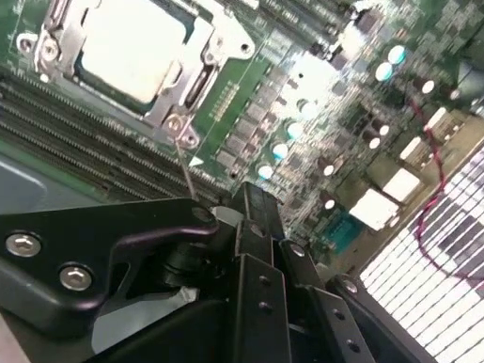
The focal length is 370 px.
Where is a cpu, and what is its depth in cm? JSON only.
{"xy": [131, 48], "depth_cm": 18.1}
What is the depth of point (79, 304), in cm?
6.6
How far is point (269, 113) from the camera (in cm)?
20.5
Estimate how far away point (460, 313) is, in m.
0.149
